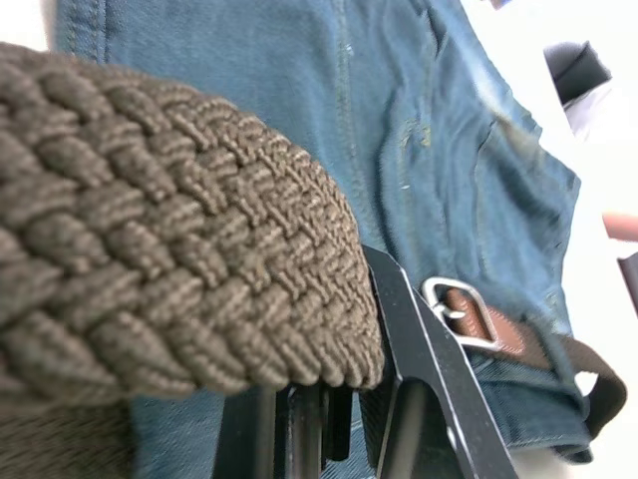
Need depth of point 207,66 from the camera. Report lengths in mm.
approx. 175 millimetres

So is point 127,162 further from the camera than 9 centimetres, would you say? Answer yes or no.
no

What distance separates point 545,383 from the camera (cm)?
approx. 22.9 centimetres

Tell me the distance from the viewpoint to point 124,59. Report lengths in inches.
approx. 5.8 inches

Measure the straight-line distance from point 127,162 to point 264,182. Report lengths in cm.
approx. 1.9 centimetres

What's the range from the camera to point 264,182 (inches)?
approx. 2.3 inches

